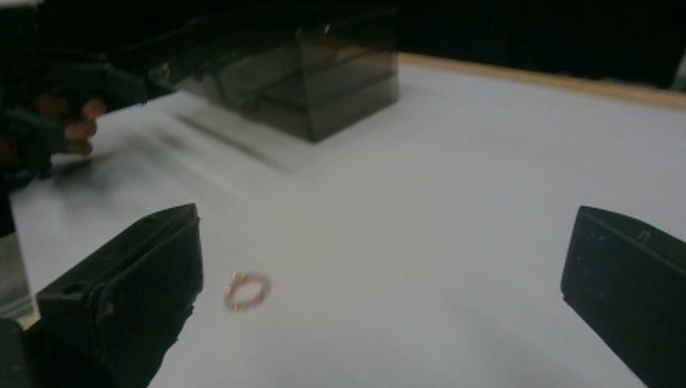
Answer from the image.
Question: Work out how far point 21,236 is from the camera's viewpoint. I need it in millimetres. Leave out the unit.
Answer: 303

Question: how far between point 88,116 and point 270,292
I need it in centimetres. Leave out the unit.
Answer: 28.1

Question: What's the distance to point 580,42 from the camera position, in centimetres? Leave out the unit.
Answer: 179.1

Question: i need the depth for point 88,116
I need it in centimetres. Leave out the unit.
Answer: 36.6

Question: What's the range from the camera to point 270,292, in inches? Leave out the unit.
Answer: 8.9

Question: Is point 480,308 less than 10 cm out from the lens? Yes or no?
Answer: no

